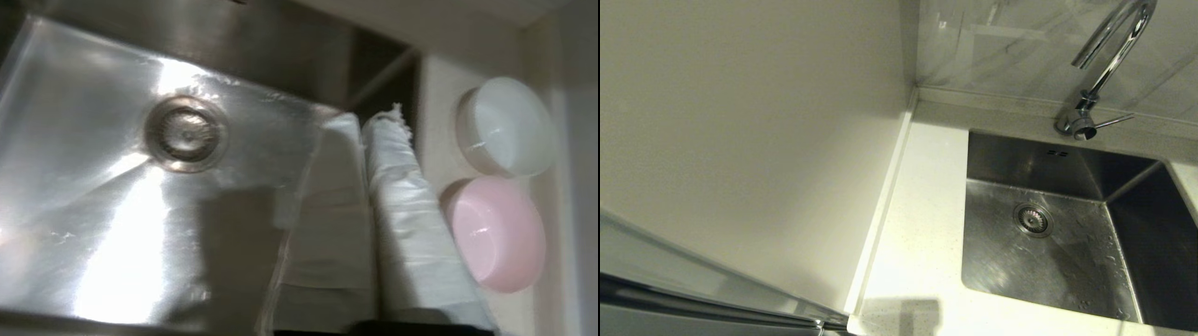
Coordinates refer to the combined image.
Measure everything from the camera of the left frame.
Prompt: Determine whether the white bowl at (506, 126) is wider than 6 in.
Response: Nope.

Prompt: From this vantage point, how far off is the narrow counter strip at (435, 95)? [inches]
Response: The depth is 19.8 in.

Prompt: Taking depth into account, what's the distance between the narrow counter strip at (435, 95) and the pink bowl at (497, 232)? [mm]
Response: About 179 mm.

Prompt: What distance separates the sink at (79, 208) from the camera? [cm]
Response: 51.0 cm or so.

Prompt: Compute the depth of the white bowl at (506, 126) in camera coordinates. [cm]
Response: 47.3 cm.

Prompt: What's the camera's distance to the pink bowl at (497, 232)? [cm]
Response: 45.1 cm or so.

